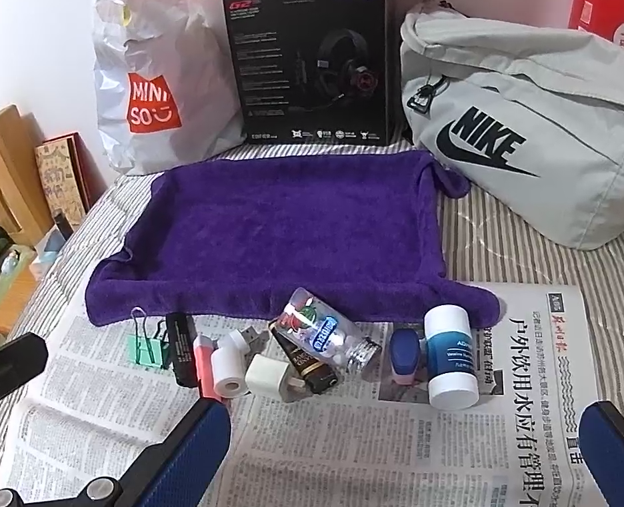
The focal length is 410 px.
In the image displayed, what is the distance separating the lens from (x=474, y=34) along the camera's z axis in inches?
14.52

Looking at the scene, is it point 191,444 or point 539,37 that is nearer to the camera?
point 191,444

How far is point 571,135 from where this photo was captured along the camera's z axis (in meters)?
0.311

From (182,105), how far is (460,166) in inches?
14.27

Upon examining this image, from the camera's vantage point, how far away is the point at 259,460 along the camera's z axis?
26.5 cm

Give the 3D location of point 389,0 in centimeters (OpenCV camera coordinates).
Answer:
(7.5, -30.8, 42.4)

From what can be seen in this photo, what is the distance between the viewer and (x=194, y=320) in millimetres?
381

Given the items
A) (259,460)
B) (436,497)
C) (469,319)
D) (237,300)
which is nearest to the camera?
(436,497)

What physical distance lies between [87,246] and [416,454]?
490 mm

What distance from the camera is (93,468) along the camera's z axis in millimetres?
270

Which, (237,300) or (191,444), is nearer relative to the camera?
(191,444)

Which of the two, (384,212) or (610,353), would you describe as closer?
(610,353)

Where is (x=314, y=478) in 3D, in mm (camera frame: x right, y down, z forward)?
(-5, 150, 249)

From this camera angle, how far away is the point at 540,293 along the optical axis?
319mm

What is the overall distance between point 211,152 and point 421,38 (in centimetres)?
33.6

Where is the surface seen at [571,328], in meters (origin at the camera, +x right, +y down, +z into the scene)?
(0.215, 0.062, 0.288)

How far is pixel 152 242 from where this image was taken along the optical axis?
1.492 feet

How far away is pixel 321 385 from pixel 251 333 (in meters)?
0.081

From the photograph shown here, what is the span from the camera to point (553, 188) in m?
0.340

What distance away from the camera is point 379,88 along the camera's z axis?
495 millimetres

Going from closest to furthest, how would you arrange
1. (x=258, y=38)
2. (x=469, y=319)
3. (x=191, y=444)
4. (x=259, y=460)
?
(x=191, y=444) < (x=259, y=460) < (x=469, y=319) < (x=258, y=38)

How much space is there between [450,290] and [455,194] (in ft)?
0.588

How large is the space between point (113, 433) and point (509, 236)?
1.399ft
